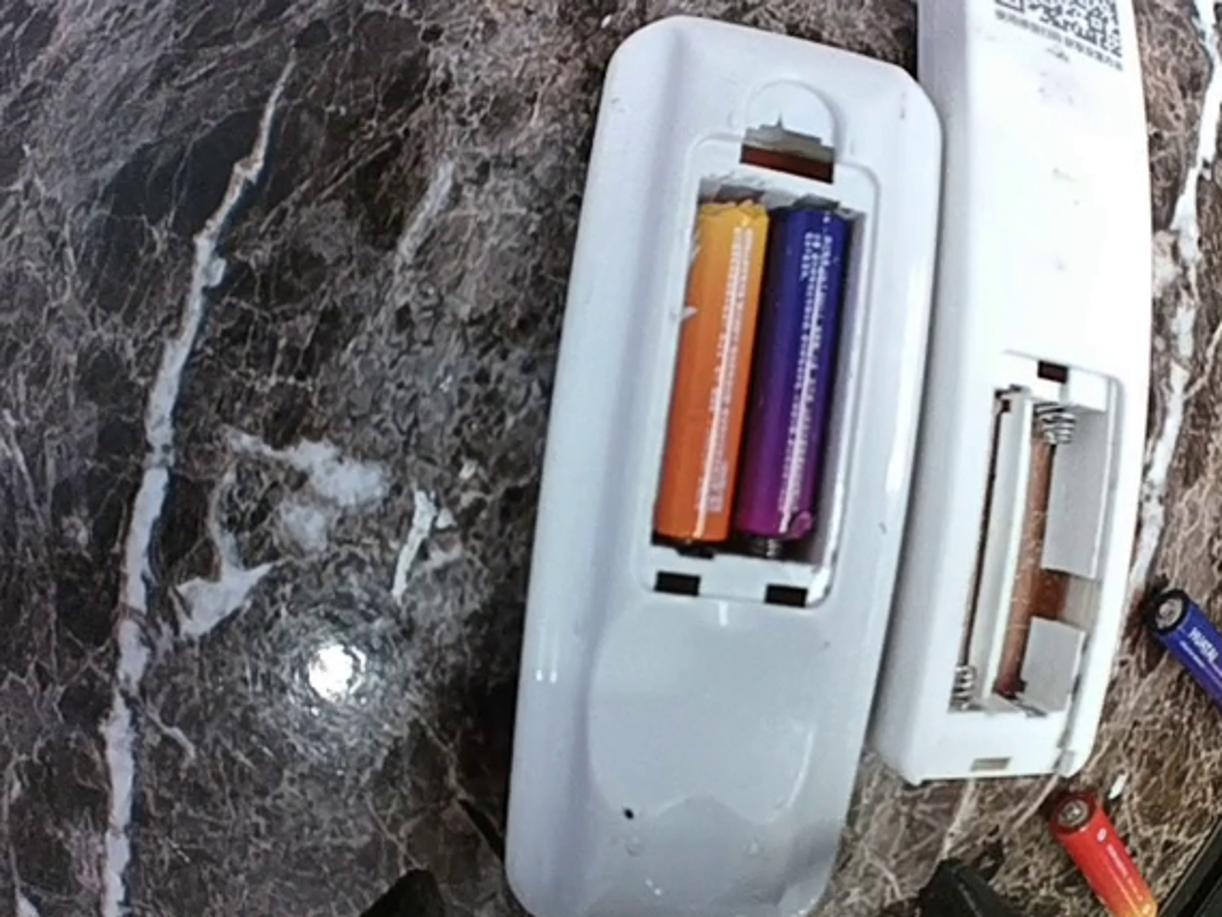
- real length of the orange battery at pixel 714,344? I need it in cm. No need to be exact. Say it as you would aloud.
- four centimetres
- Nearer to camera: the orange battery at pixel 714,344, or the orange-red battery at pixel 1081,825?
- the orange battery
